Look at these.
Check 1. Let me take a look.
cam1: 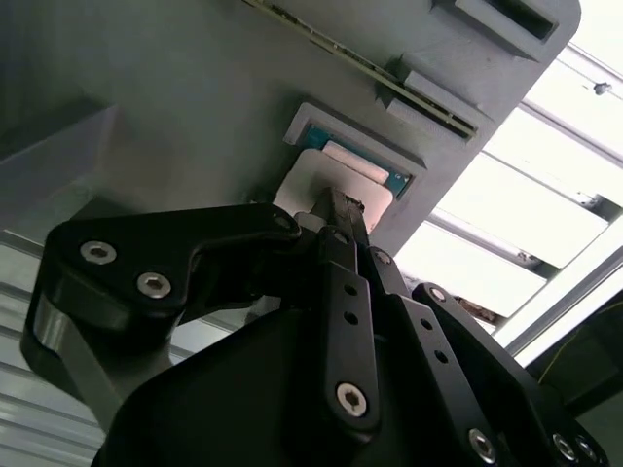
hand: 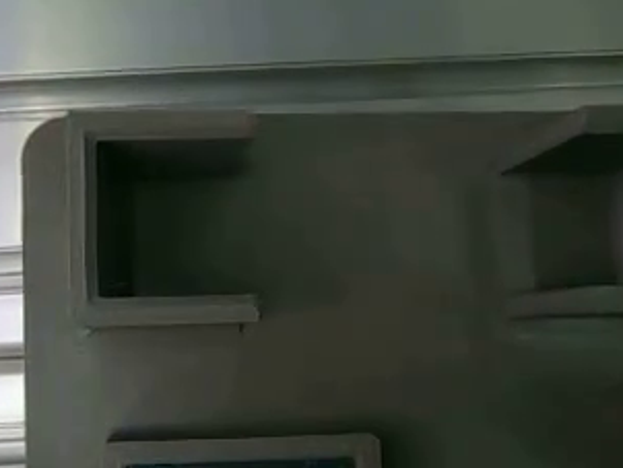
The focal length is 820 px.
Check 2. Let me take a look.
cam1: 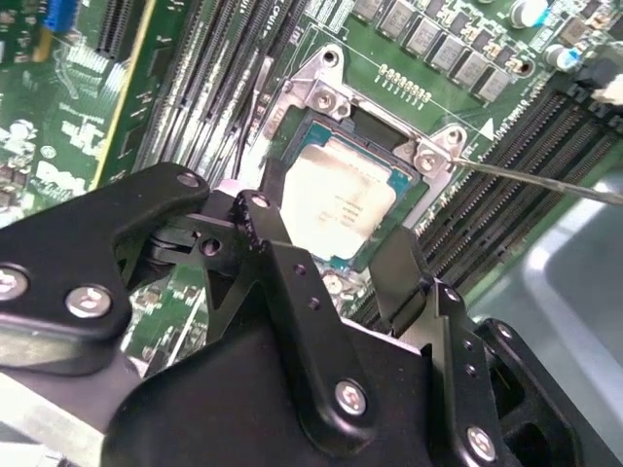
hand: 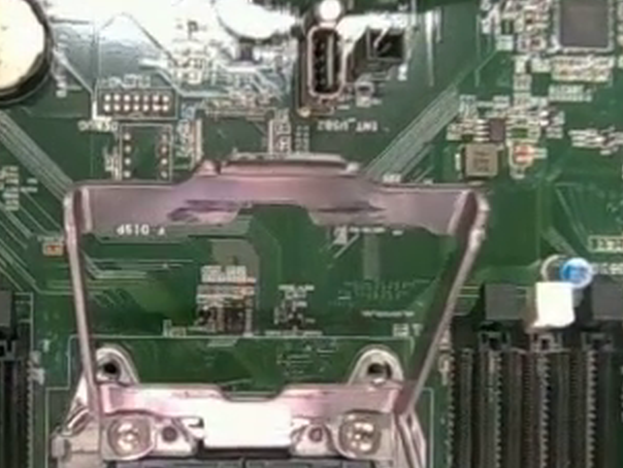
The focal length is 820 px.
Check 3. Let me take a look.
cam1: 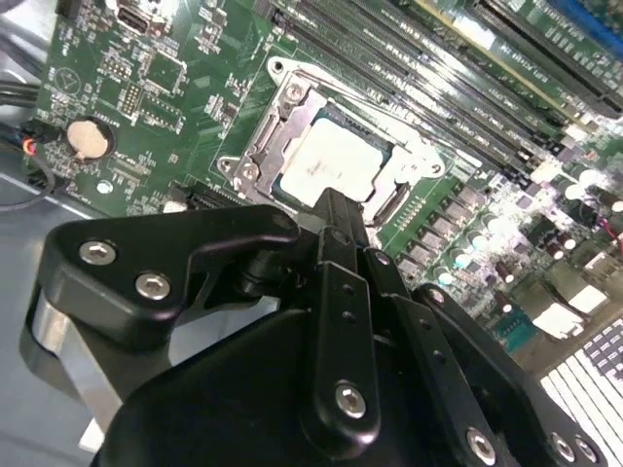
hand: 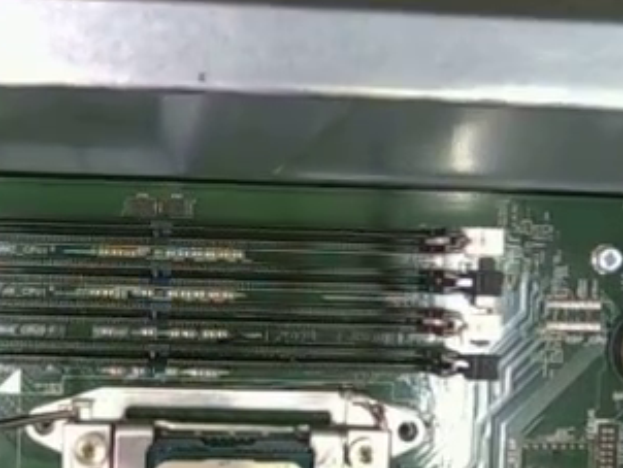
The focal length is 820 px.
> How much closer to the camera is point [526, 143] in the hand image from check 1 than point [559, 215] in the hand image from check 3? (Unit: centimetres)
4.7
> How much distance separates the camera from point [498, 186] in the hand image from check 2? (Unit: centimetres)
18.0
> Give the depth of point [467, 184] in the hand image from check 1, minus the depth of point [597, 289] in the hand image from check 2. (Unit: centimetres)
3.0
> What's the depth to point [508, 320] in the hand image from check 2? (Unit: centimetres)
16.2
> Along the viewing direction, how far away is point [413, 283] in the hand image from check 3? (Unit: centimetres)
21.8
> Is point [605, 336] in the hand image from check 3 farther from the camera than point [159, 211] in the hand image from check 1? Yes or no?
yes
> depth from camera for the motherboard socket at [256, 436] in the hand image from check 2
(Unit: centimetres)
16.3
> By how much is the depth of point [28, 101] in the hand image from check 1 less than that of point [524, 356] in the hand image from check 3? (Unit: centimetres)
4.1
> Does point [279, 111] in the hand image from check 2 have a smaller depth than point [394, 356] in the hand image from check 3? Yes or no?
yes
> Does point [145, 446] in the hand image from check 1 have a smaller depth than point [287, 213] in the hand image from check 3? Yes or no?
yes
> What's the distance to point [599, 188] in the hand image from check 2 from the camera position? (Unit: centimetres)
18.4
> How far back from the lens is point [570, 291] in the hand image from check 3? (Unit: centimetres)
22.9
